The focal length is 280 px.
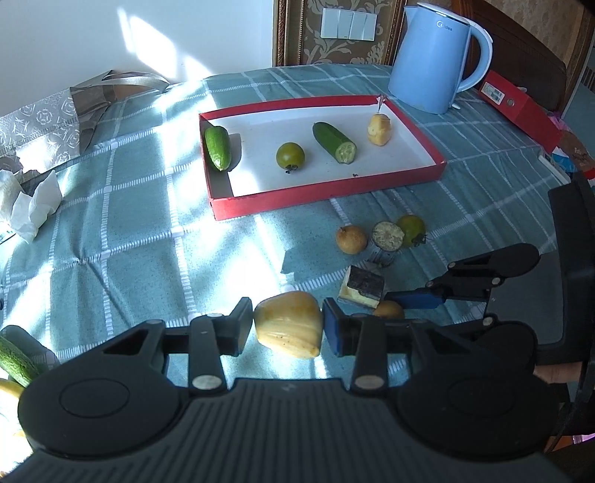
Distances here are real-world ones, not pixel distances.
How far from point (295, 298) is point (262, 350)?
4.12 inches

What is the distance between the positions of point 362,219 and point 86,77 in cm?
74.7

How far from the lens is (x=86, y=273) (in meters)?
0.242

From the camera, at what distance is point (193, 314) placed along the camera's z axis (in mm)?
231

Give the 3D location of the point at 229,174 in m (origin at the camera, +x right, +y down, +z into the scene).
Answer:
(-0.073, -0.076, 0.333)

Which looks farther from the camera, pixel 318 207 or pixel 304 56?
pixel 304 56

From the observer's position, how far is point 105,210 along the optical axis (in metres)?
0.292

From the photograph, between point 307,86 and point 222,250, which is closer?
point 222,250

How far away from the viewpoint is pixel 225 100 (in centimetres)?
44.6

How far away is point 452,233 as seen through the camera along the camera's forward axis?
0.305 meters

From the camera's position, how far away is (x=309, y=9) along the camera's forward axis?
514 mm

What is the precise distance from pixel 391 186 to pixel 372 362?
11.78 inches

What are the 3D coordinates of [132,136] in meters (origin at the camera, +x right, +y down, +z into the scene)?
(-0.249, -0.159, 0.373)

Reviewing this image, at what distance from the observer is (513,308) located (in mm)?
132

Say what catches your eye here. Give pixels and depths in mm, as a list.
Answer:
- counter (130, 223): 283 mm

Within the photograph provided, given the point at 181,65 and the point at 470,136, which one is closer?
the point at 470,136

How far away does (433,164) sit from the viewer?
1.160ft
